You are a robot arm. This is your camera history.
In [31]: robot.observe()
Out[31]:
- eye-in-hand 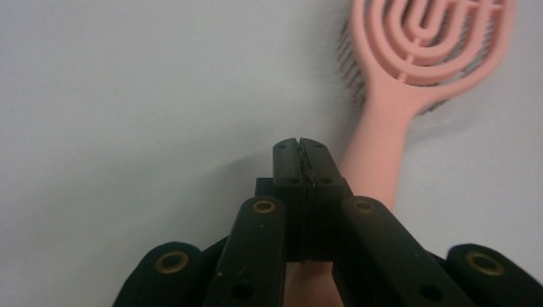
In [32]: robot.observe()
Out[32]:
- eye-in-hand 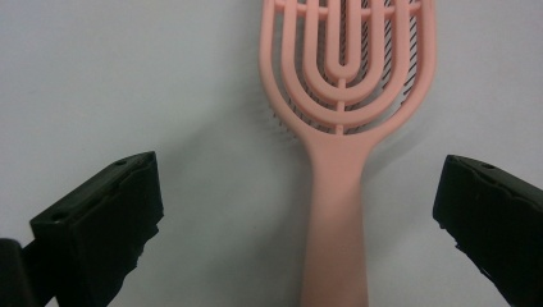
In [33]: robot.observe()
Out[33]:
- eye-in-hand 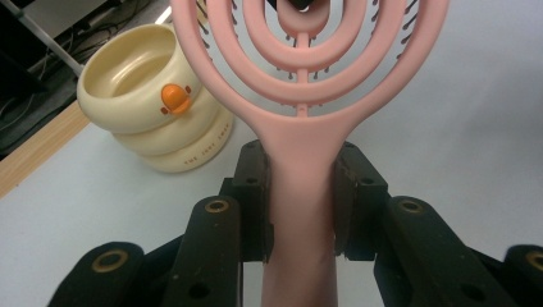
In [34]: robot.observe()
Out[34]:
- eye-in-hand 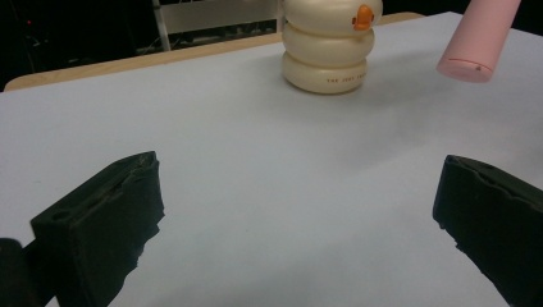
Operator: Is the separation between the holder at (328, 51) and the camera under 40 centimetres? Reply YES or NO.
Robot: YES
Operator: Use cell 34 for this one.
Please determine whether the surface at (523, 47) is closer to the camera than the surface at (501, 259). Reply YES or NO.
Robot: NO
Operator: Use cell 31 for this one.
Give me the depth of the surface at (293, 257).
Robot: The surface at (293, 257) appears at a camera distance of 8.1 centimetres.
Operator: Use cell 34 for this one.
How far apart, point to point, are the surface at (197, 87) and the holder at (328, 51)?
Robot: From the surface at (197, 87) to the holder at (328, 51) it is 15.5 centimetres.
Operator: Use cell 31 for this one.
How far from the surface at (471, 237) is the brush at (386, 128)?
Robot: Taking depth into account, the brush at (386, 128) and the surface at (471, 237) are 6.8 centimetres apart.
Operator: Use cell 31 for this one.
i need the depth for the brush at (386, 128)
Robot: The z-distance from the camera to the brush at (386, 128) is 10.6 centimetres.
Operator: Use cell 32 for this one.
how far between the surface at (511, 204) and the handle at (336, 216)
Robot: A straight line from the surface at (511, 204) to the handle at (336, 216) would be 5.7 centimetres long.
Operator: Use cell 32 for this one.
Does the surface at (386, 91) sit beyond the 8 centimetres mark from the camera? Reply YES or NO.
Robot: YES
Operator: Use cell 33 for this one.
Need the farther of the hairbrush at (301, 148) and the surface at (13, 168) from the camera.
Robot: Given the hairbrush at (301, 148) and the surface at (13, 168), the farther one from the lens is the surface at (13, 168).
